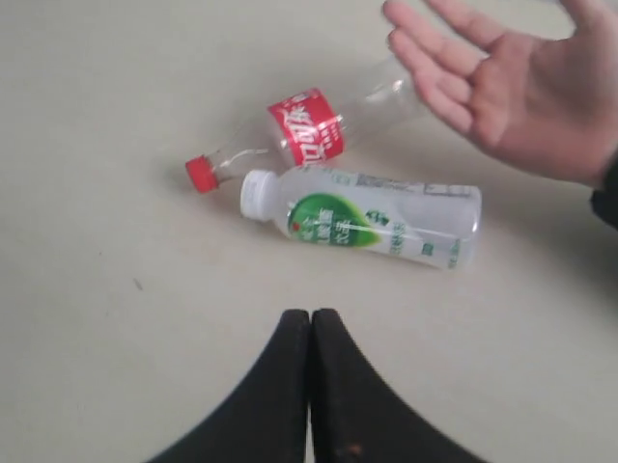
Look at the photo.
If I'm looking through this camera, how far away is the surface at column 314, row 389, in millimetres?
101 mm.

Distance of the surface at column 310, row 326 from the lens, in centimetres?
10.5 cm.

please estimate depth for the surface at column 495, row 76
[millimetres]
303 mm.

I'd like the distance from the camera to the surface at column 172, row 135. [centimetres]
46.9 cm.

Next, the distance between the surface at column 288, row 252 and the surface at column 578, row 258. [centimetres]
22.4 cm.

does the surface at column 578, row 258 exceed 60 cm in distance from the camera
No.

